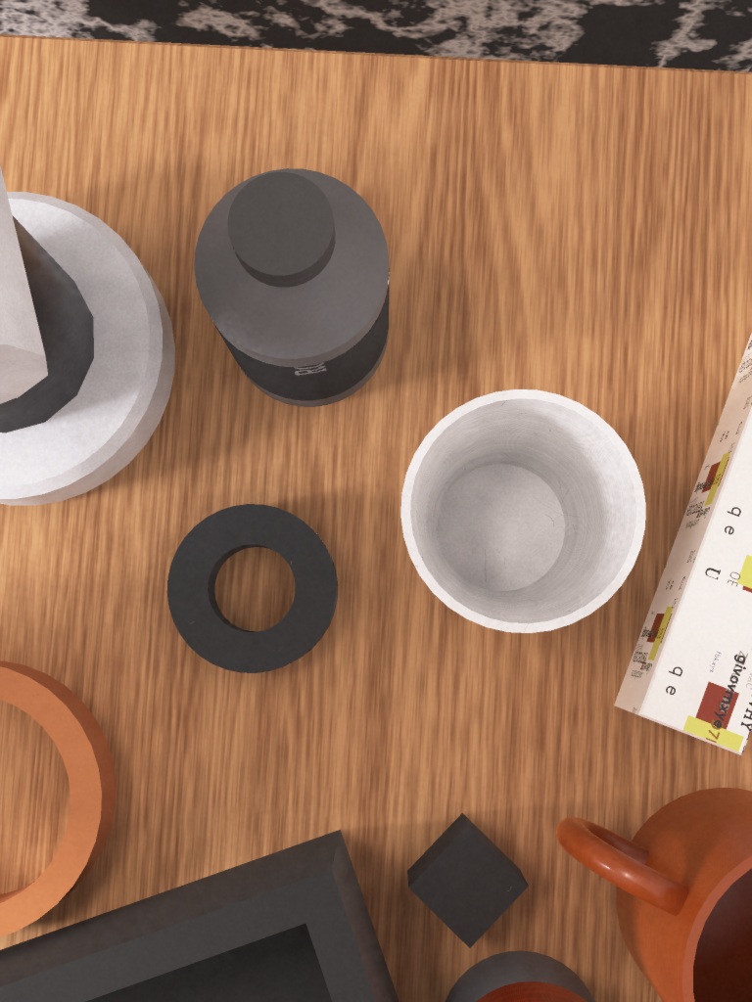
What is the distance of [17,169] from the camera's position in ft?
1.636

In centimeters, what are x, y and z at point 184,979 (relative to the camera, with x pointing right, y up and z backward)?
(-7.0, -17.5, -46.8)

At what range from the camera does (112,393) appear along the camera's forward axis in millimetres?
455

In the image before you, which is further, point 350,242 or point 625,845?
point 625,845

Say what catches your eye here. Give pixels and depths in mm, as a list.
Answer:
- mug (701, 872): 386 mm
- bottle (297, 285): 371 mm

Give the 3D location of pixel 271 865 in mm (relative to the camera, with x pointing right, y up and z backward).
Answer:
(-37, -128, -447)

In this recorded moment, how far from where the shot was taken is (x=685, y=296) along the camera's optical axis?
49.2 centimetres

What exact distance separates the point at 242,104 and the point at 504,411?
7.04 inches

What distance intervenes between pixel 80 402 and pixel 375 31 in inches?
17.59

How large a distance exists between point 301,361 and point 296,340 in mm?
12

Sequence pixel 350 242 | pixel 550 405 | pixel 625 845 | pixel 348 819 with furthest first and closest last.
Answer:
pixel 348 819 → pixel 625 845 → pixel 550 405 → pixel 350 242

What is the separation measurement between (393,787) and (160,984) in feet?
0.365

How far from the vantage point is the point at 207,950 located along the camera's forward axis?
1.306ft

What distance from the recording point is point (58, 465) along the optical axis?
45.3 centimetres

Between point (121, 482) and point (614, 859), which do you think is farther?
point (121, 482)

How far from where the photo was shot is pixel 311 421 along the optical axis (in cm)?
48.9

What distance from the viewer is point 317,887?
0.400 metres

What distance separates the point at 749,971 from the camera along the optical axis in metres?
0.465
